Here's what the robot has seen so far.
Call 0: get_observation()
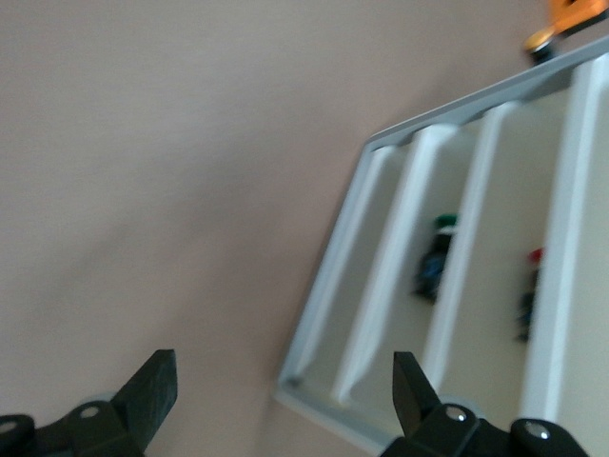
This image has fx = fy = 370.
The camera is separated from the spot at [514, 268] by 29.5 centimeters.
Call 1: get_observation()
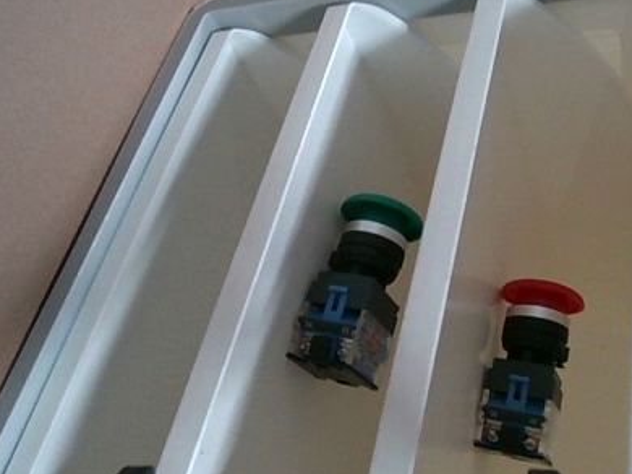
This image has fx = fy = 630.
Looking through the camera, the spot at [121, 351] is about 24.4 centimeters away.
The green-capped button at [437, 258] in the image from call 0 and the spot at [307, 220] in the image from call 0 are 12.6 centimeters apart.
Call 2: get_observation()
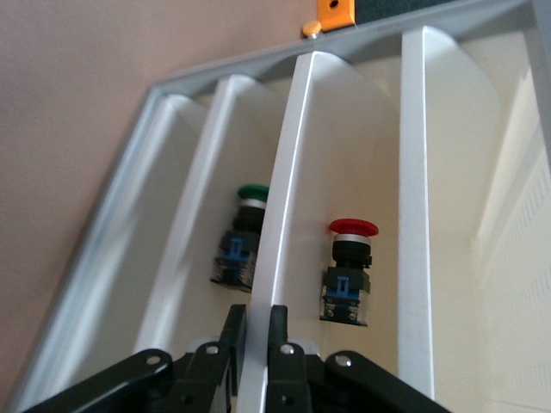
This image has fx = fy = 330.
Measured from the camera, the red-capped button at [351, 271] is 25.7 centimeters away.
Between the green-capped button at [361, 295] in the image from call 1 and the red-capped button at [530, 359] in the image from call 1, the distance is 8.4 centimeters.
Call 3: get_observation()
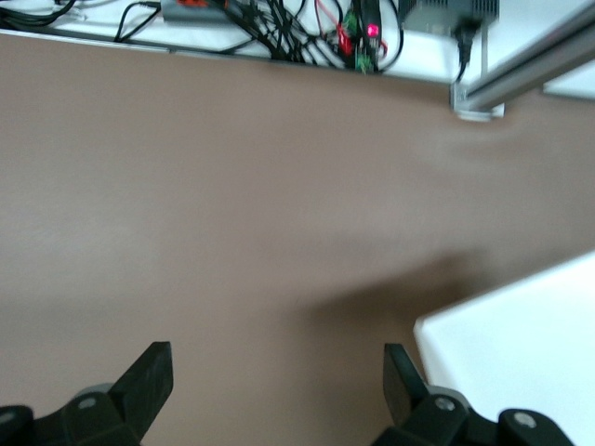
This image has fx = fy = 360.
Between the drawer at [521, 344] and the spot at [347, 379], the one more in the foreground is the drawer at [521, 344].
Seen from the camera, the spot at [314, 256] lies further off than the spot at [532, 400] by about 15.7 centimeters.
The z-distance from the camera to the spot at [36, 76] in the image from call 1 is 24.7 centimeters.
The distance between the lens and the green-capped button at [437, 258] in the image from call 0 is 31.9 centimeters.
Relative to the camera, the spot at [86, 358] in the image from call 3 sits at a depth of 39.5 centimeters.
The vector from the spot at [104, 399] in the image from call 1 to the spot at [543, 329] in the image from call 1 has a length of 18.3 centimeters.
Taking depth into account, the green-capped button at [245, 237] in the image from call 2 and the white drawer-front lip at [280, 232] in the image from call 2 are 6.8 centimeters apart.
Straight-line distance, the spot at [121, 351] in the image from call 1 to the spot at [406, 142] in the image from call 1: 17.6 centimeters.
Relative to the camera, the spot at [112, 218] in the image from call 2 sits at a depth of 24.1 centimeters.
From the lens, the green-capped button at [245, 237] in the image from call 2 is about 24.1 centimeters away.
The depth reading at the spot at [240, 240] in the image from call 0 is 32.5 centimeters.
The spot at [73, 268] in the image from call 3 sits 39.6 centimeters from the camera.
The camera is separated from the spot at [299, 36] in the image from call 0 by 37.7 centimeters.
